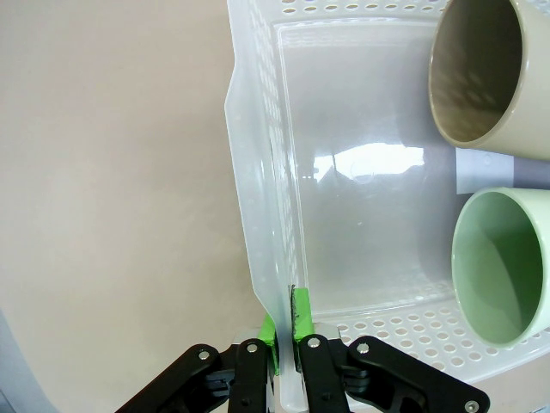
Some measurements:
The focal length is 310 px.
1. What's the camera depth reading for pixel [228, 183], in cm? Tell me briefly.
The picture puts pixel [228, 183] at a depth of 20.1 cm.
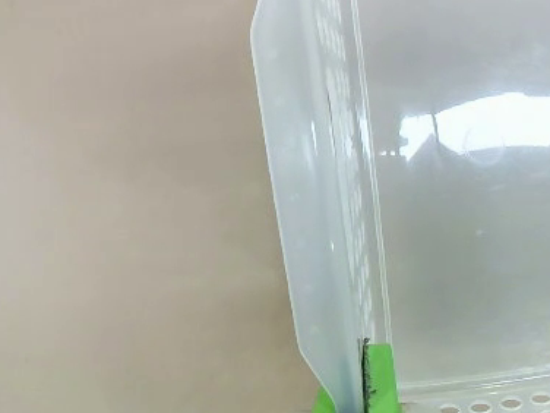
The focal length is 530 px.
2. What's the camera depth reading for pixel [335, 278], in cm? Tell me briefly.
The picture puts pixel [335, 278] at a depth of 11.7 cm.
